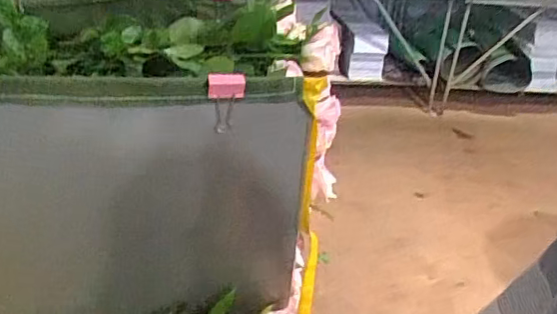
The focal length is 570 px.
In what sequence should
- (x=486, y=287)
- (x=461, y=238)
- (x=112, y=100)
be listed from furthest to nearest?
(x=461, y=238) > (x=486, y=287) > (x=112, y=100)

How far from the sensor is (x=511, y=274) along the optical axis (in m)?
2.02

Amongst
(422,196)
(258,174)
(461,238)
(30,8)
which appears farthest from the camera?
(422,196)

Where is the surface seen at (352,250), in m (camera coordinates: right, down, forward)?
(0.274, 0.343, 2.082)

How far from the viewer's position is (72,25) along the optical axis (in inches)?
33.71

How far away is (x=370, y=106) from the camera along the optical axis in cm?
291.1

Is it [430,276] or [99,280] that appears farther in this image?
[430,276]

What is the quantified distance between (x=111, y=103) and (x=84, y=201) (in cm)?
12.2

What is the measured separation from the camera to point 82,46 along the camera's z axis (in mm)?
713

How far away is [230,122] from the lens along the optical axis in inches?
21.01

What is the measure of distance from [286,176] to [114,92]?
0.21 m

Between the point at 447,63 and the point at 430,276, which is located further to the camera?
the point at 447,63

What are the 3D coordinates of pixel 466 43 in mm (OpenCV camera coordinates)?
(924, -556, 2778)

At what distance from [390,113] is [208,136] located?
2442 mm

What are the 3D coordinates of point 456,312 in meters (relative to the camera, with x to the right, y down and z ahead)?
(0.588, 0.512, 1.866)

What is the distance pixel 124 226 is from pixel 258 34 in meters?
0.28

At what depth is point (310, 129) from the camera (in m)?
0.55

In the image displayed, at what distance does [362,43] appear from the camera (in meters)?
2.87

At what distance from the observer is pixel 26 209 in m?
0.56

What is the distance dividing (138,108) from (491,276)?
180.8 cm

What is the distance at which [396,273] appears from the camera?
6.585 ft

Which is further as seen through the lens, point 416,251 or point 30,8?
point 416,251

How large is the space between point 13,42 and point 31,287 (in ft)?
1.05
